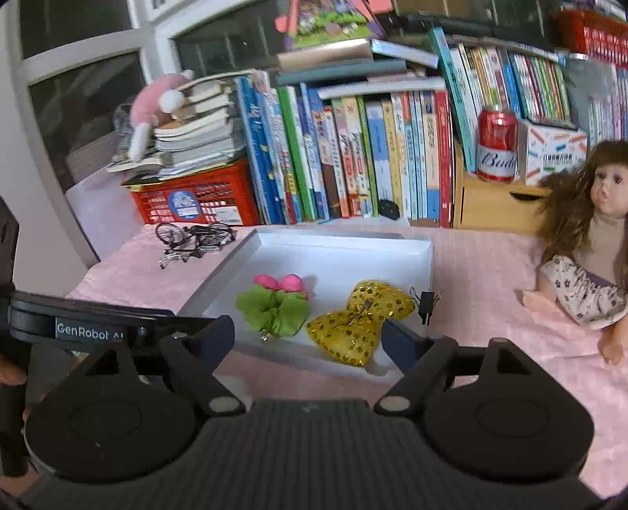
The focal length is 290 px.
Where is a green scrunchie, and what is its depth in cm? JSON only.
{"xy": [280, 312], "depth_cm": 33.1}
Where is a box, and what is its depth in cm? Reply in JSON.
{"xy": [548, 149], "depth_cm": 31.4}
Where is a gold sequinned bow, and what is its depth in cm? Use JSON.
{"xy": [347, 333], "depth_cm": 27.7}
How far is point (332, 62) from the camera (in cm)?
40.4
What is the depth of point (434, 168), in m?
0.445
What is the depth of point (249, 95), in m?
0.437
